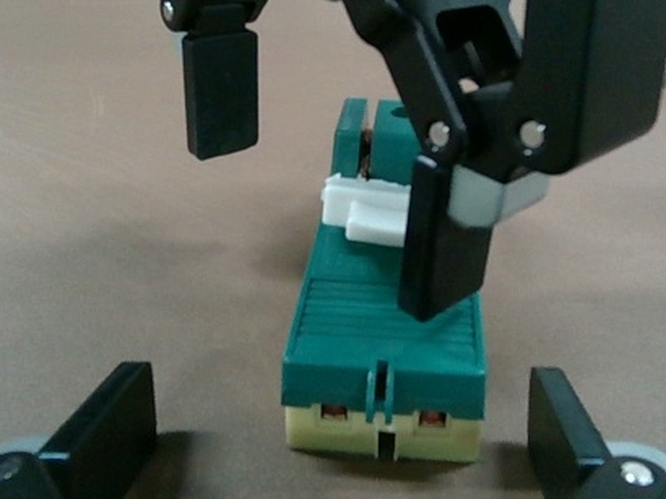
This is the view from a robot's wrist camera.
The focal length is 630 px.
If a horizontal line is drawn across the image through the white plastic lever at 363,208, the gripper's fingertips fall below it.
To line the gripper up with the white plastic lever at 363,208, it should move 0.5 cm to the right and 5.2 cm up.
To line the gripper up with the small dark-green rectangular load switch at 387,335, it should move 1.1 cm to the right and 2.7 cm up.
